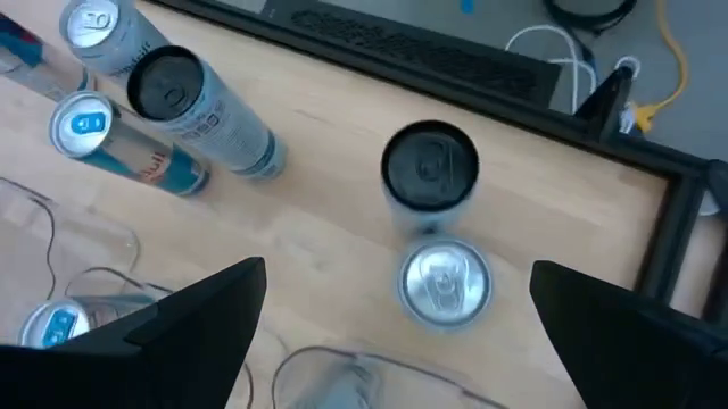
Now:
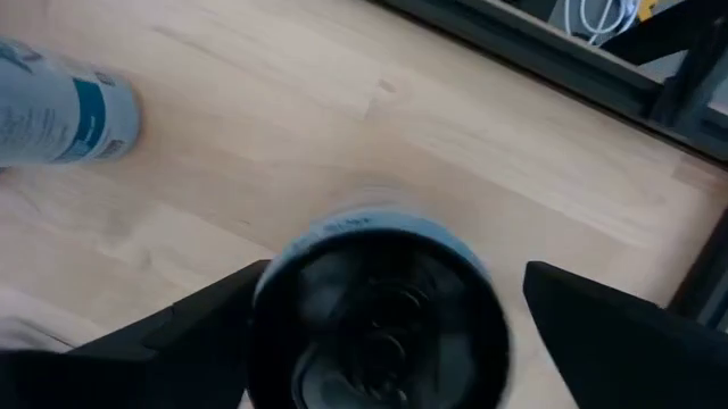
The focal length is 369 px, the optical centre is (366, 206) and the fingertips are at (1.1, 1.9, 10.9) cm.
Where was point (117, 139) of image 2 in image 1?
[275, 165]
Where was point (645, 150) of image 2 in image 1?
[596, 165]
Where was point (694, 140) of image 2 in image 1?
[617, 151]
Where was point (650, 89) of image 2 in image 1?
[583, 125]
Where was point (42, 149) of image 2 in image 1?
[248, 159]
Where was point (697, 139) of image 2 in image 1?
[620, 150]
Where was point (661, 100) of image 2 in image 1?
[590, 129]
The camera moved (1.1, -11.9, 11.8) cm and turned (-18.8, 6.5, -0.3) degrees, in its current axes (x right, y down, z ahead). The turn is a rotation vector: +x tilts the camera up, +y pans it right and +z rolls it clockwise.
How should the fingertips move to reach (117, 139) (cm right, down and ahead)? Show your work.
Same point in image 1: (275, 165)
Lens distortion: small
Corrected for the turn = (275, 165) rotated by (18.8, -6.5, 0.3) degrees = (218, 28)
Shift in y = 28 - 139 = -111 px
Pixels from centre = 28 - 206 = -178 px
Depth = (focal length * move down - pixels from centre * move ahead) / shift = (369 * (-11.9) - (-178) * 11.8) / (-111) = (-4391.1 - (-2100.4)) / (-111) = -2290.7 / (-111) = 20.6 cm
Right of the camera = (x - centre x) * depth / focal length = (117 - 366) * 20.6 / 369 = -13.9 cm
Down from the camera = (y - centre y) * depth / focal length = (139 - 206) * 20.6 / 369 = -3.7 cm
From the fingertips = (right, down, depth) - fingertips = (-13.9, -3.7, 20.6) - (1.1, 1.9, 10.9) = (-15.0, -5.6, 9.7) cm
Between the fingers? no
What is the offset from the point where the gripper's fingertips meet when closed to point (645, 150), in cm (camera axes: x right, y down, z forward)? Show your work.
Same point in image 1: (596, 165)
Lens distortion: small
Corrected for the turn = (596, 165) rotated by (18.8, -6.5, 0.3) degrees = (560, 41)
Shift in y = 41 - 150 = -109 px
Pixels from centre = 41 - 206 = -165 px
Depth = (focal length * move down - pixels from centre * move ahead) / shift = (369 * (-11.9) - (-165) * 11.8) / (-109) = (-4391.1 - (-1947)) / (-109) = -2444.1 / (-109) = 22.4 cm
Right of the camera ≈ 17.2 cm
Down from the camera ≈ -3.4 cm
From the fingertips = (right, down, depth) - fingertips = (17.2, -3.4, 22.4) - (1.1, 1.9, 10.9) = (16.1, -5.3, 11.5) cm
Between the fingers? no
